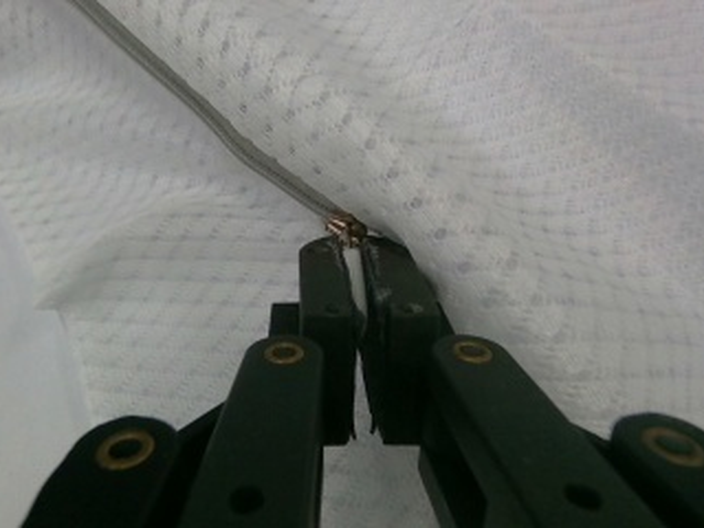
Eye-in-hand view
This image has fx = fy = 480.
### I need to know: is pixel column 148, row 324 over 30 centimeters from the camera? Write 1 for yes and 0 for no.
0

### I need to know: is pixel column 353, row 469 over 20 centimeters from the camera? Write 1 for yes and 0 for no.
0

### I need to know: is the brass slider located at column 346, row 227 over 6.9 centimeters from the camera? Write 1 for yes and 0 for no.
1

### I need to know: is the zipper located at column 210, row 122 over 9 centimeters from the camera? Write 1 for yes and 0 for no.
1

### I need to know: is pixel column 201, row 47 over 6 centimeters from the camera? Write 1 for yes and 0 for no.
1

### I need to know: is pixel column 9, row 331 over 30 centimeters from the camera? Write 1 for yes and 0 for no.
0

